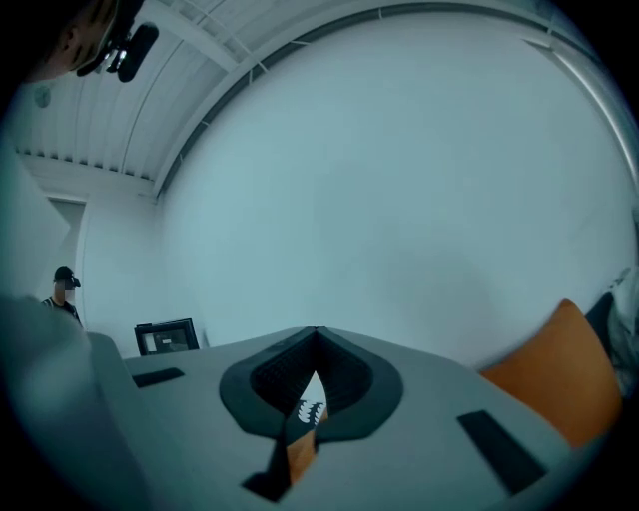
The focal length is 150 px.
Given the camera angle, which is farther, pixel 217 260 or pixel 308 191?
pixel 217 260

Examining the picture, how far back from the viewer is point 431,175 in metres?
0.32

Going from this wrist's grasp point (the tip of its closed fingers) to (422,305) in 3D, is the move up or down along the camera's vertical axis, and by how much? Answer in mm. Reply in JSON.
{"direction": "down", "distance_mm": 77}

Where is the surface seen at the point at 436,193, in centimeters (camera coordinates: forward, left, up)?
(31.3, -30.0, 15.3)

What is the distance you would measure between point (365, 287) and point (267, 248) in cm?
36.4

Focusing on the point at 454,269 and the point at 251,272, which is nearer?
the point at 454,269

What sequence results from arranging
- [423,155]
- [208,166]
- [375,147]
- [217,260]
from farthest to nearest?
[208,166]
[217,260]
[375,147]
[423,155]

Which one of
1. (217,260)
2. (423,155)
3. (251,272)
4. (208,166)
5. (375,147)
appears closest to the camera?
(423,155)

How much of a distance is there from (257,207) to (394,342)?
65.7 centimetres

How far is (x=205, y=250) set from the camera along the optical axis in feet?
2.43

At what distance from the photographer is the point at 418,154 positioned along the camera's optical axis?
1.085 feet

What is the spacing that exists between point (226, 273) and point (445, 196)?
0.86 metres

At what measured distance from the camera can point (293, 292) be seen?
47.7 cm

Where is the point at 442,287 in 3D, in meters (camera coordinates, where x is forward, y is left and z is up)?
(0.301, -0.299, -0.084)

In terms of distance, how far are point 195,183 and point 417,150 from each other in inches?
54.60

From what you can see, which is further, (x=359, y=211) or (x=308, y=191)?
(x=308, y=191)

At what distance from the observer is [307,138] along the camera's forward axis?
492 millimetres

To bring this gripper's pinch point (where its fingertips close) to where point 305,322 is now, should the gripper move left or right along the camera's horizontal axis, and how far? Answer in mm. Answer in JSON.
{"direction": "left", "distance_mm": 36}

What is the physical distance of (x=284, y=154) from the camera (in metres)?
0.53

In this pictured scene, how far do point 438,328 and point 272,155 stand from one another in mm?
825

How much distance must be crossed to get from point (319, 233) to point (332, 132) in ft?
1.20

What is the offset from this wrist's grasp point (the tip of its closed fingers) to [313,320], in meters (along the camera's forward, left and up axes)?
(0.336, 0.011, -0.155)

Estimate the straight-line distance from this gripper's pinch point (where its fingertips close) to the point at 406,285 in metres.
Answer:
0.33

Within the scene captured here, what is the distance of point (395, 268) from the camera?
0.35 m

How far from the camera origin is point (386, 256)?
1.196 feet

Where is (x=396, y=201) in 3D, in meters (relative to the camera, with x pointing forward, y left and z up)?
(0.358, -0.203, 0.136)

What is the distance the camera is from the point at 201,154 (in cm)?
95.6
